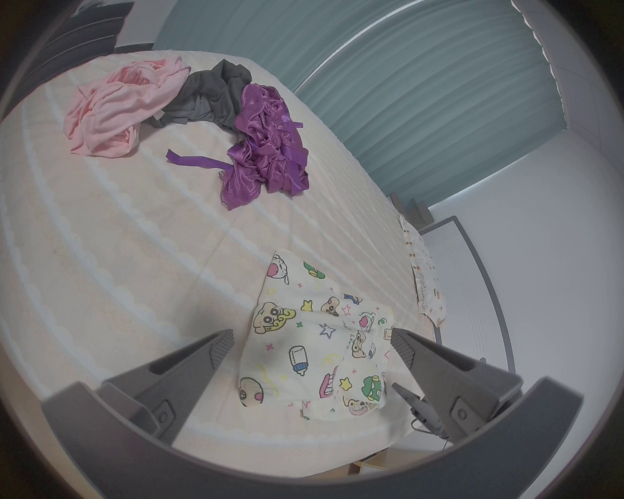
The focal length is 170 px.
The front-to-back separation from the point at x=269, y=333 back to the point at x=444, y=325 is 0.699 metres.
The picture puts the point at x=395, y=380 at a depth of 0.370 metres.
The camera sees the point at x=326, y=313 at a depth of 0.245 metres.
The point at x=166, y=300 lies at roughly 0.140 metres from the camera.
The depth at the point at x=228, y=141 is 0.294 metres.
The point at x=279, y=313 has a depth from the camera of 0.191 metres.
Taking depth into account, the point at x=326, y=313 and the point at x=279, y=313 are 0.085 metres apart.
